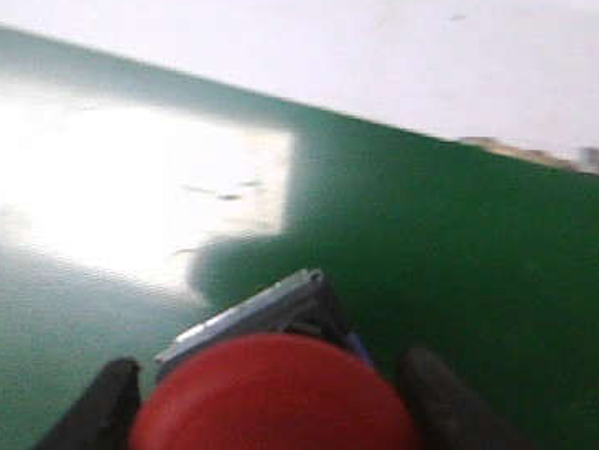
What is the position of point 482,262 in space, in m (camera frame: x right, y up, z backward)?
(0.050, -0.010, -0.223)

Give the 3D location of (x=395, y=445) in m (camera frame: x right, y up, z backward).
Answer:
(0.011, -0.025, -0.093)

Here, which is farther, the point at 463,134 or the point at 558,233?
the point at 463,134

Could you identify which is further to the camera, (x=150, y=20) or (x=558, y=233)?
(x=150, y=20)

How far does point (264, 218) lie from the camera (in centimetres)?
22.1

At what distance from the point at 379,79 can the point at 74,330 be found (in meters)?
0.145

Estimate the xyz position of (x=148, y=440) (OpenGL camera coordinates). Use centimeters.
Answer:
(-1.7, -2.4, -9.3)

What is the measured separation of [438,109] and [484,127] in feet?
0.059

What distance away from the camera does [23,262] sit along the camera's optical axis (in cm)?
21.8

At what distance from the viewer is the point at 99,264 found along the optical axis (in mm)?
219

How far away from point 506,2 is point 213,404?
0.248 m

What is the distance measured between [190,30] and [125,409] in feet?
0.719

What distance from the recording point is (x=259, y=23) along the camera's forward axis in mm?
297

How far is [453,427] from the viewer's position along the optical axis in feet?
0.299

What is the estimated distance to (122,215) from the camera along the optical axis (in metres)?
0.219

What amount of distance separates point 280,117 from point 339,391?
138 mm

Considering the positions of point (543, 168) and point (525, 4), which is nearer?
point (543, 168)

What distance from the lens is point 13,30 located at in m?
0.221

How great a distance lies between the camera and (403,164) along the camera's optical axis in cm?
22.3

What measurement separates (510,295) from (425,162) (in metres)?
0.043

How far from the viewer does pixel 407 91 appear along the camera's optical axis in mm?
297
